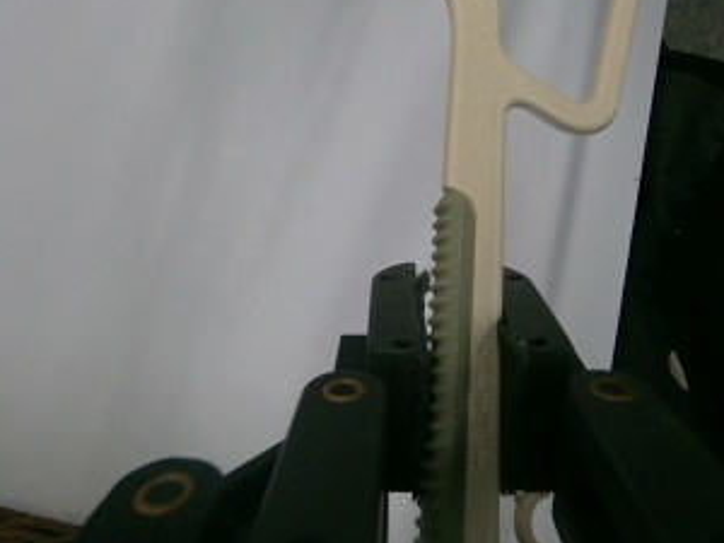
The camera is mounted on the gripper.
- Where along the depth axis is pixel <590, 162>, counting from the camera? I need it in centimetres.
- 26 centimetres
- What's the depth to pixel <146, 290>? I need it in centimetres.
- 25 centimetres
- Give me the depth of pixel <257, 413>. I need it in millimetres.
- 242 millimetres
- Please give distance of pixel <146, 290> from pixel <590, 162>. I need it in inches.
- 9 inches
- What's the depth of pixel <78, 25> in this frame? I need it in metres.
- 0.28 metres
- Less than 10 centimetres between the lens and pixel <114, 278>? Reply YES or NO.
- NO
